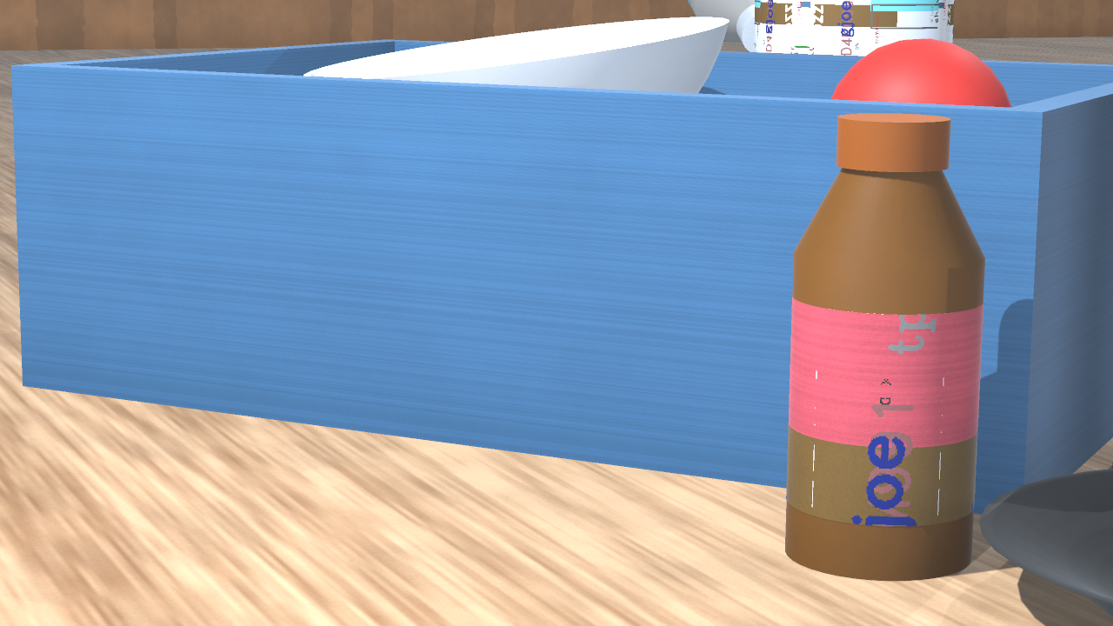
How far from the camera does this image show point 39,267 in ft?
2.540

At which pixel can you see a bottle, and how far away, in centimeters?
[885, 362], 54.6 centimeters

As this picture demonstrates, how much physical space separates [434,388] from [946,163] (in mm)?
217

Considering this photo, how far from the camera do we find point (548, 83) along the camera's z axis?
0.741 metres

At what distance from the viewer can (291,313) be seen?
0.725 m

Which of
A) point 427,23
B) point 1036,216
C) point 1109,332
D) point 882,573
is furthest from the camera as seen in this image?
point 427,23

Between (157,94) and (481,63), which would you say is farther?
(481,63)

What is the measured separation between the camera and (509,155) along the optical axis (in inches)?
26.63

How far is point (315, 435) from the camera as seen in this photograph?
0.713 metres

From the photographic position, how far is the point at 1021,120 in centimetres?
59.9

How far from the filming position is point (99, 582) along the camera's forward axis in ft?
1.797

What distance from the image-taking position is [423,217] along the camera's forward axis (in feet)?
2.280

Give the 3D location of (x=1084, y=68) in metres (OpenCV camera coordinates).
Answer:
(0.210, -0.098, 0.833)

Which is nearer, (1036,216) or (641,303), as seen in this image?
(1036,216)

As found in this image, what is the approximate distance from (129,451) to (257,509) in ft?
0.285

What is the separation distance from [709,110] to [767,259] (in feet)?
0.161

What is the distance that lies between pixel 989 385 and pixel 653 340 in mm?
109

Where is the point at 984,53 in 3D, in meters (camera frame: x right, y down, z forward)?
(0.674, -0.408, 3.292)
